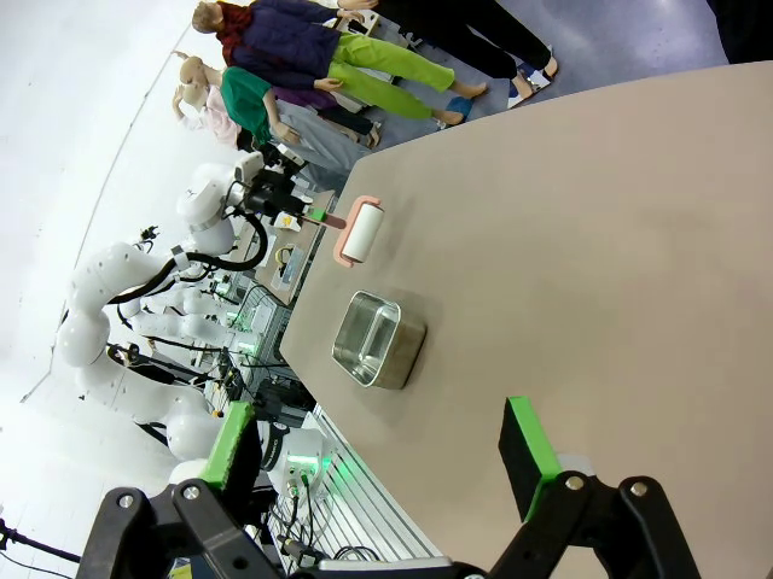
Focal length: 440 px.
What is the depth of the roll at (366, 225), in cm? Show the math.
Actual size ~ 10.1 cm
Edges: (352, 259), (375, 206)
Apparent size = sqrt((375 - 352)**2 + (259 - 206)**2) = 58 px
Depth = focal length * actual size / apparent size = 440 * 10.1 / 58 = 76.6 cm
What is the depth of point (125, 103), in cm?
344.9
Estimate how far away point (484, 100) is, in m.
2.49
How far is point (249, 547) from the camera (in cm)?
8.2
